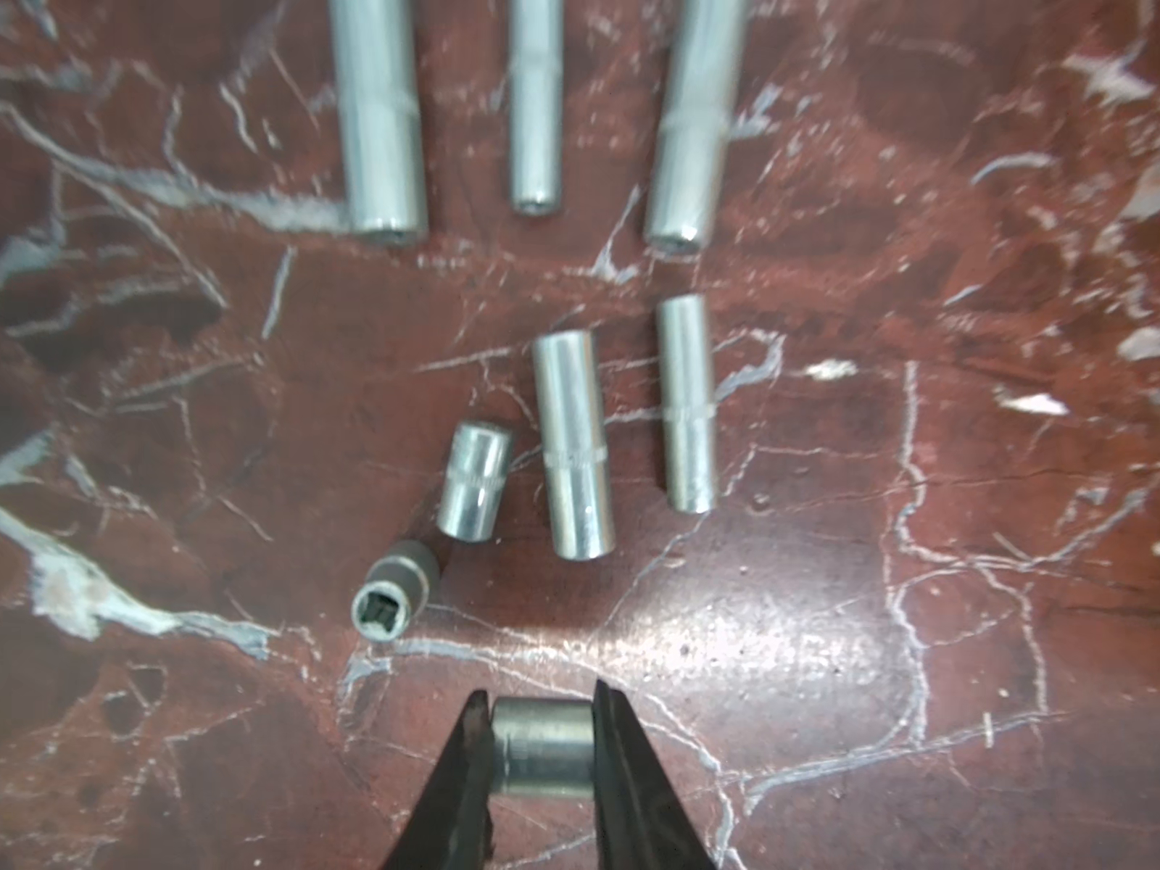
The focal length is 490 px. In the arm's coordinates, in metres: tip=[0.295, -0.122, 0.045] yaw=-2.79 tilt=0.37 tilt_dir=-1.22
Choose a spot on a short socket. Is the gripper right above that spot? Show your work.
Short socket: at (542, 749)
Going straight down, the gripper lands at: (544, 708)
Error right in the image: about 0.000 m
Error up in the image: about -0.003 m
Image right, in the arm's axes = (cos(yaw), sin(yaw)) = (cos(-2.79), sin(-2.79)) = (-0.939, -0.344)
Image up, in the arm's axes = (-sin(yaw), cos(yaw)) = (0.344, -0.939)
Move = error right * image right + error up * image up = 0.000 * (-0.939, -0.344) + (-0.003) * (0.344, -0.939) = (-0.001, 0.003) m
New position = tip + move = (0.295, -0.122) + (-0.001, 0.003) = (0.294, -0.119) m
Distance to move = sqrt((-0.001)^2 + 0.003^2) = 0.003 m
Lined up (within 0.02 m)? 0.003 < 0.02, so yes
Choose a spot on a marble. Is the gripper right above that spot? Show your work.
Marble: at (905, 602)
Going straight down, the gripper lands at: (544, 708)
Error right in the image: about 0.092 m
Error up in the image: about 0.007 m
Image right, in the arm's axes = (cos(yaw), sin(yaw)) = (cos(-2.79), sin(-2.79)) = (-0.939, -0.344)
Image up, in the arm's axes = (-sin(yaw), cos(yaw)) = (0.344, -0.939)
Move = error right * image right + error up * image up = 0.092 * (-0.939, -0.344) + 0.007 * (0.344, -0.939) = (-0.084, -0.038) m
New position = tip + move = (0.295, -0.122) + (-0.084, -0.038) = (0.211, -0.160) m
Distance to move = sqrt((-0.084)^2 + (-0.038)^2) = 0.092 m
Lined up (within 0.02 m)? 0.092 >= 0.02, so no
